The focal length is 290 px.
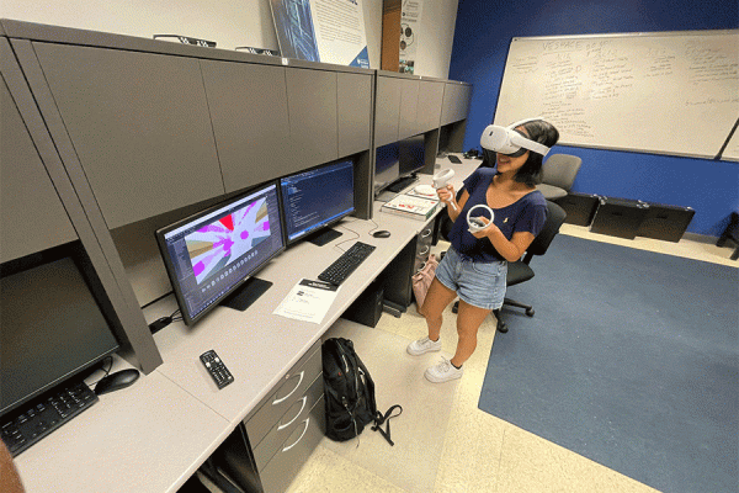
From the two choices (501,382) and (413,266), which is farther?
(413,266)

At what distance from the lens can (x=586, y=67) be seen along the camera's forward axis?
360cm

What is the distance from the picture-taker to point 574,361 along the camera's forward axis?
1.99m

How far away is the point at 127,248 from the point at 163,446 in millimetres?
720

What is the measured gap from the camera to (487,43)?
4.04 meters

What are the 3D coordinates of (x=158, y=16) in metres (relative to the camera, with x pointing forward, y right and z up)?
(1.08, -0.78, 0.85)

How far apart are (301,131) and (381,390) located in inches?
58.3

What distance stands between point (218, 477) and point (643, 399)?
2.34 m

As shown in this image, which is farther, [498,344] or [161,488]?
[498,344]

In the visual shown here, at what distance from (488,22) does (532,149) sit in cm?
386

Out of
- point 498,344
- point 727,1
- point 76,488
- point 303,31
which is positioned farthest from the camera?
point 727,1

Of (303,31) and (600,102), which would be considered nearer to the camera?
(303,31)

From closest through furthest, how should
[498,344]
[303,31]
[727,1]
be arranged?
[303,31]
[498,344]
[727,1]

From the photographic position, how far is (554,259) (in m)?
3.23

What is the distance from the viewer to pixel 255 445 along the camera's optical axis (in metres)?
0.98

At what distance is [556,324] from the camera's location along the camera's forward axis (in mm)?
2312

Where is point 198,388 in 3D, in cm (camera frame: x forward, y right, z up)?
(89, -52, -43)

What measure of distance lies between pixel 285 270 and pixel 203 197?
595 millimetres

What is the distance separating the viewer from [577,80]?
3.69 meters

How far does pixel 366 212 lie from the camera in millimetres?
2068

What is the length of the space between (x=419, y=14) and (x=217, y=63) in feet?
9.06

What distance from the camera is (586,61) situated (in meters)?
3.59

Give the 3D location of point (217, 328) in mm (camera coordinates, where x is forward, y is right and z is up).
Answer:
(1112, -578, -311)
